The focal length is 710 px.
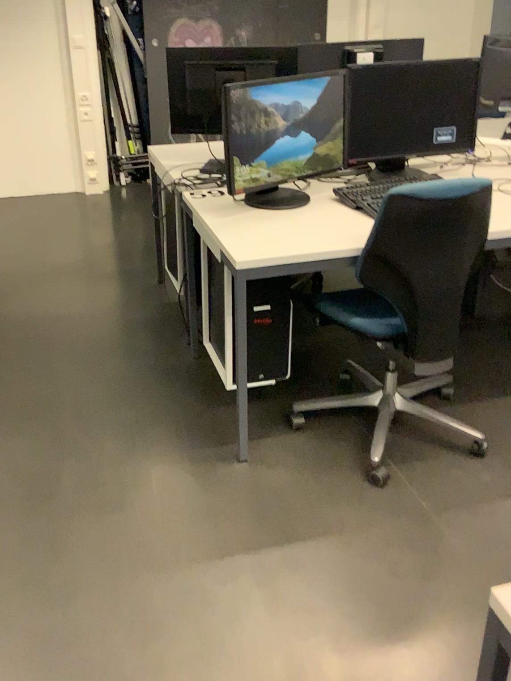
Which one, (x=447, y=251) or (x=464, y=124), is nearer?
(x=447, y=251)

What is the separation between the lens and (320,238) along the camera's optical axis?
2248mm

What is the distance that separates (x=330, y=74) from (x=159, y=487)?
163 centimetres

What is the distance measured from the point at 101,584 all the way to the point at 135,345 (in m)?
1.37

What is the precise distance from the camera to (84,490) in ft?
7.53

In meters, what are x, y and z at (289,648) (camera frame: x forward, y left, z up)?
(1.78, -0.08, -0.74)

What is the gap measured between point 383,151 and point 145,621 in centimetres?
189

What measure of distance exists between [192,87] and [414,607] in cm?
218

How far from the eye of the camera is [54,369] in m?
2.97

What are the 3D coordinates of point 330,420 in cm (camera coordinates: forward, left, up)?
(267, -27, -29)

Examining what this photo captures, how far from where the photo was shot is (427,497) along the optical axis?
2282mm

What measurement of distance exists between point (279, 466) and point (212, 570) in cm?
50

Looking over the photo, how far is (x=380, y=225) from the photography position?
2.07 meters

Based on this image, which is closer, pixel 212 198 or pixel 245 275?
pixel 245 275

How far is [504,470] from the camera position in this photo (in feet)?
7.88

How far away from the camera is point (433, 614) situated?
1875 mm

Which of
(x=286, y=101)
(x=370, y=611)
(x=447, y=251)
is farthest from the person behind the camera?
(x=286, y=101)

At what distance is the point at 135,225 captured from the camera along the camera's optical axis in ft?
15.1

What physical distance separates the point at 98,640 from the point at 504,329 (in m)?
2.31

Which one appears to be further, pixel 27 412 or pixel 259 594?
pixel 27 412

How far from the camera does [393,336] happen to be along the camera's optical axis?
7.60 feet

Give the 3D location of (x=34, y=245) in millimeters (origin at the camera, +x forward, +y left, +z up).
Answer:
(4323, 1356, 583)

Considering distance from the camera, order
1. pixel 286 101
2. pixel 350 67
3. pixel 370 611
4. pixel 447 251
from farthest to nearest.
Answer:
pixel 350 67 → pixel 286 101 → pixel 447 251 → pixel 370 611
